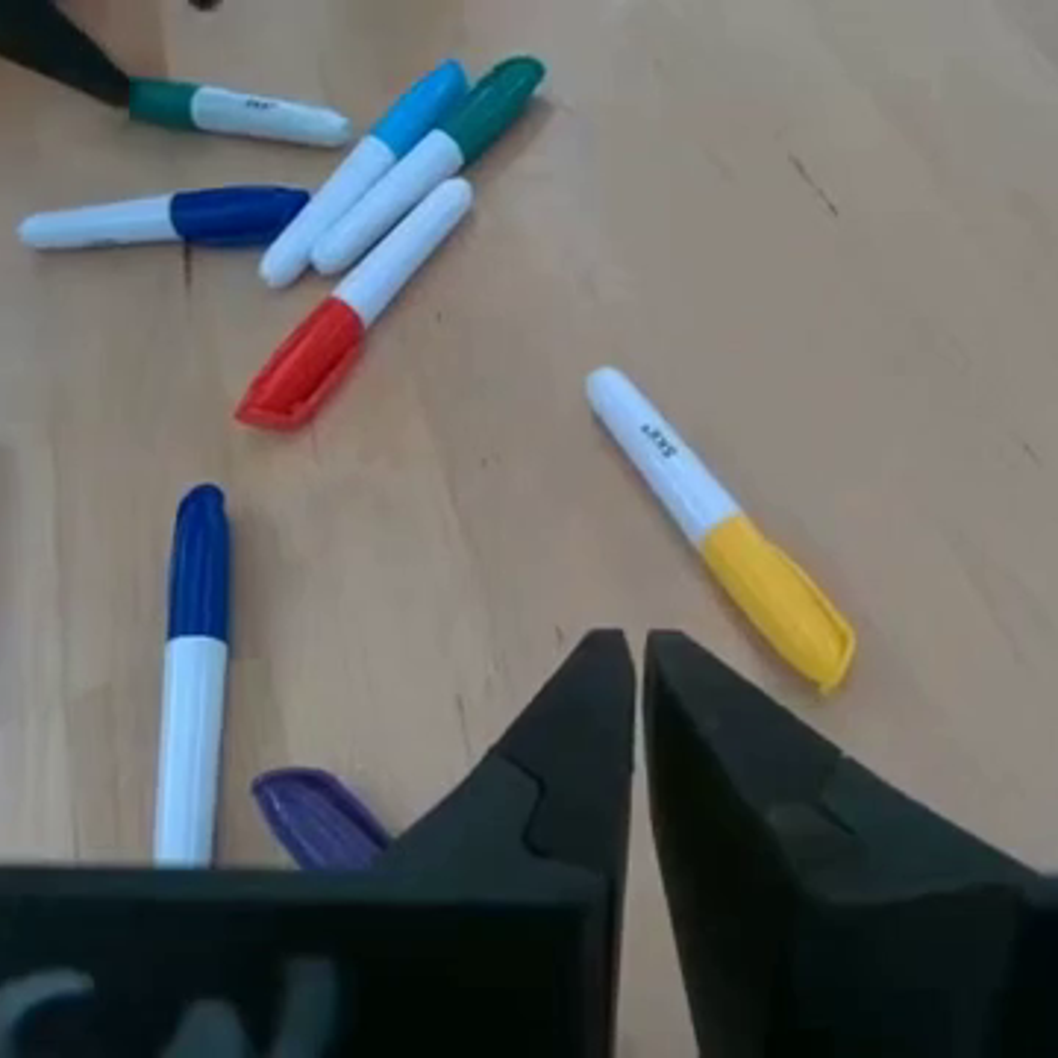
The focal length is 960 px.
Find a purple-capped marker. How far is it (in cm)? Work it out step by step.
Location: (327, 827)
Edges: (284, 844), (349, 793)
Size in the image = √((349 - 284)² + (844 - 793)²) = 83 px
True size ≈ 1.5 cm
Depth = focal length × true size / size in the image = 960 × 1.5 / 83 = 17.3 cm
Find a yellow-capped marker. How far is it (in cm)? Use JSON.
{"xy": [765, 583], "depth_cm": 18.5}
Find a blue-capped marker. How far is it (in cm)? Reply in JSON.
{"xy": [221, 216], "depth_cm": 26.2}
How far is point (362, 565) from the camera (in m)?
0.21
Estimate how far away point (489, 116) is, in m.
0.27
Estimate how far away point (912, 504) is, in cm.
20.1
